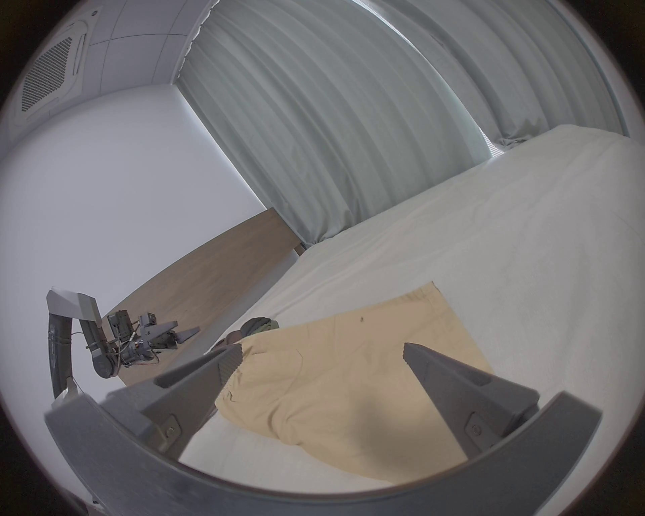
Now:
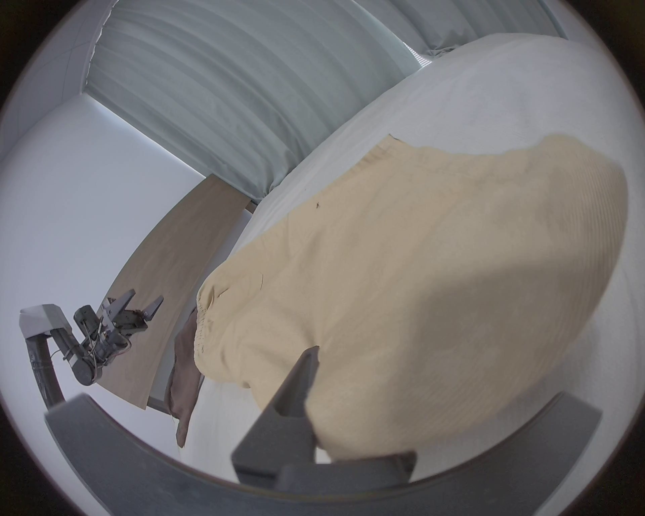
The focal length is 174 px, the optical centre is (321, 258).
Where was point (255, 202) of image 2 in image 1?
[304, 245]
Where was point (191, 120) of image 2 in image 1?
[267, 154]
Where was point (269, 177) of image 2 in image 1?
[324, 228]
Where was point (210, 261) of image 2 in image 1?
[247, 290]
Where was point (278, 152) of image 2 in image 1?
[338, 209]
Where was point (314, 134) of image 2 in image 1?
[376, 201]
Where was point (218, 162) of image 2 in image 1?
[281, 199]
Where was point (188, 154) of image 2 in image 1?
[256, 183]
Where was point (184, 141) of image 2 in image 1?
[256, 170]
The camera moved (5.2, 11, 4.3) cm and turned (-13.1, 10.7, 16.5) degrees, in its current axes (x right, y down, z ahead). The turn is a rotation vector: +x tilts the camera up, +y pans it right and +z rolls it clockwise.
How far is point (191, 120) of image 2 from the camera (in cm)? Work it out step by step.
In image 1: (267, 154)
Lens distortion: too large to triangulate
Depth ≈ 81.5 cm
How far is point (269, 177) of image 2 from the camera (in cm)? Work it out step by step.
In image 1: (324, 228)
Lens distortion: too large to triangulate
Depth ≈ 117.4 cm
